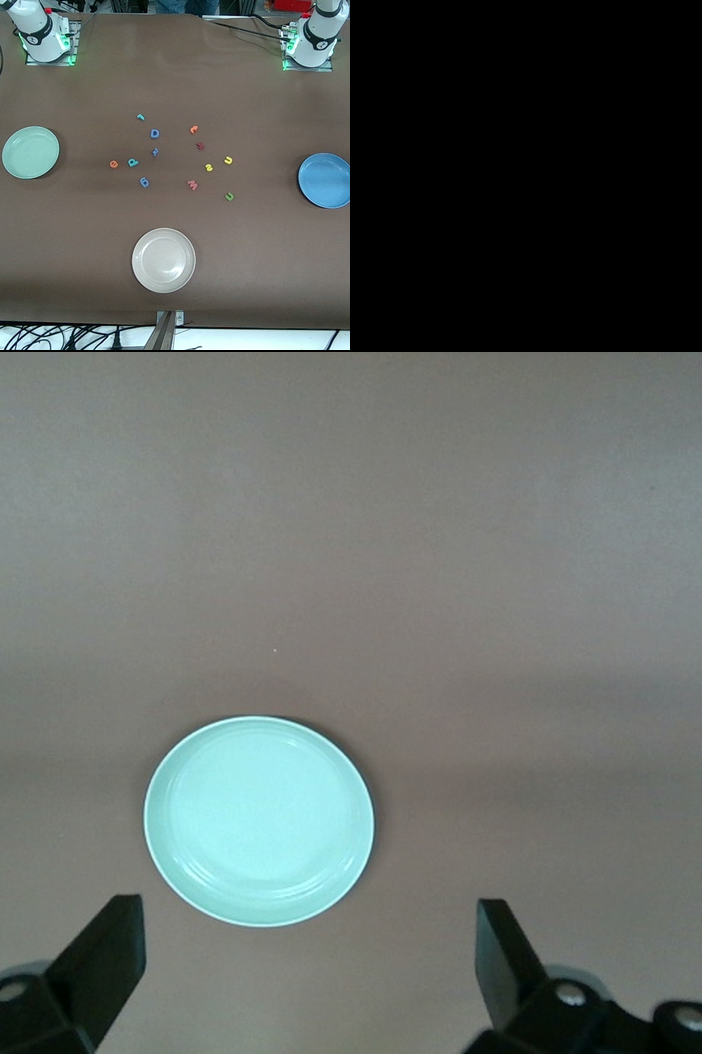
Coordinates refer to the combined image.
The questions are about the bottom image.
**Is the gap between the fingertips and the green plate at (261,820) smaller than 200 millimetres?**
no

